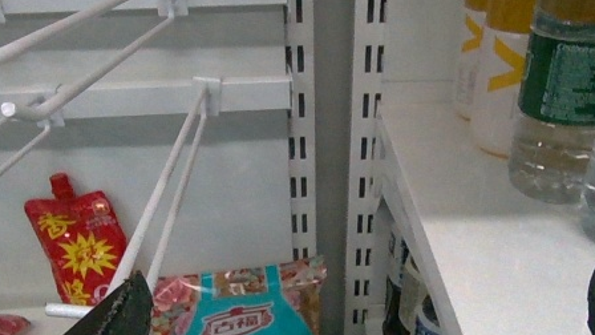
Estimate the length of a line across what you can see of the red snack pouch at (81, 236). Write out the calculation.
Actual size ≈ 8.1 cm
Edge pixels: (45, 251), (117, 222)
Apparent size = √((117 − 45)² + (251 − 222)²) = 78 px
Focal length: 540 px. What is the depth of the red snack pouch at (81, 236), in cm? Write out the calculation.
Depth = focal length × actual size / apparent size = 540 × 8.1 / 78 = 56.1 cm
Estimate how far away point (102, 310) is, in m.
0.086
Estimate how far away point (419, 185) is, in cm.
39.8
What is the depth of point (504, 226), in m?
0.351
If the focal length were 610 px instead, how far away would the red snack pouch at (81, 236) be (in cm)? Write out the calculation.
Depth = focal length × actual size / apparent size = 610 × 8.1 / 78 = 63.3 cm
